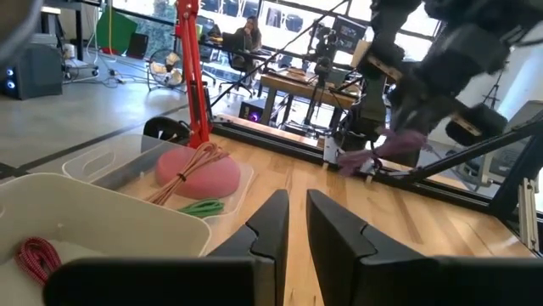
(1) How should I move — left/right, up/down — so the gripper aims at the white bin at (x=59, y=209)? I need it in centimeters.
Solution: 23.4 centimetres left; 9.5 centimetres down
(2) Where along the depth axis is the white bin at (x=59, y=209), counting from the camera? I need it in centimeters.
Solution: 28.5 centimetres
